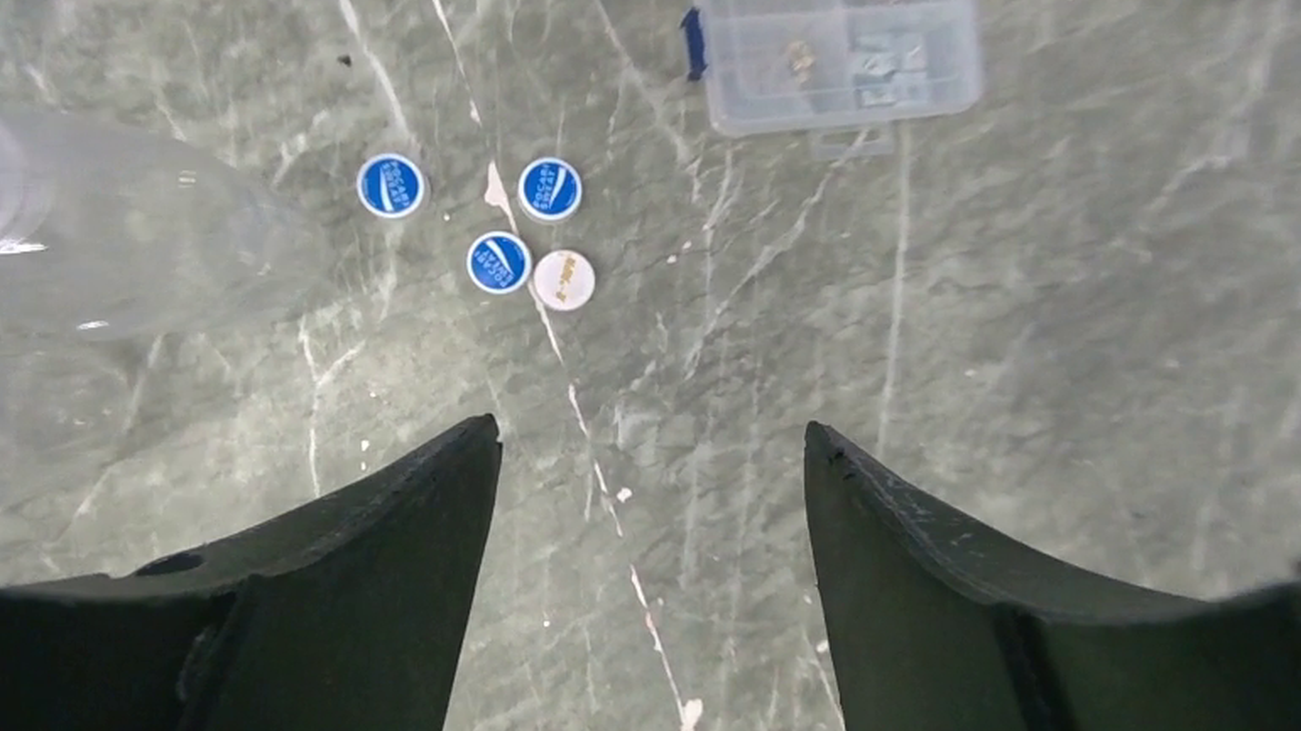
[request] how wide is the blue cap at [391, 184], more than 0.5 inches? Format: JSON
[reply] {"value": true}
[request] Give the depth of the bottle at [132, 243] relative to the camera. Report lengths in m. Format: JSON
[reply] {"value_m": 0.18}
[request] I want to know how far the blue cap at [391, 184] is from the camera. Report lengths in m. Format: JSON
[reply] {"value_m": 0.33}
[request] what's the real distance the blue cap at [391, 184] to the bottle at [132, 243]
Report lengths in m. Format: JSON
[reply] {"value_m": 0.15}
